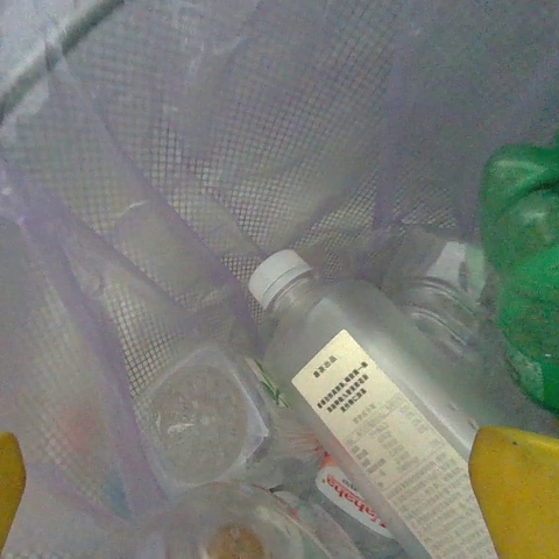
After flipping this image so top swaps with bottom, is the green bottle at x=547, y=197 on the left or right?
right
Gust hitting the green bottle at x=547, y=197 on its outward-facing side: would it move right or left in the photo?
left
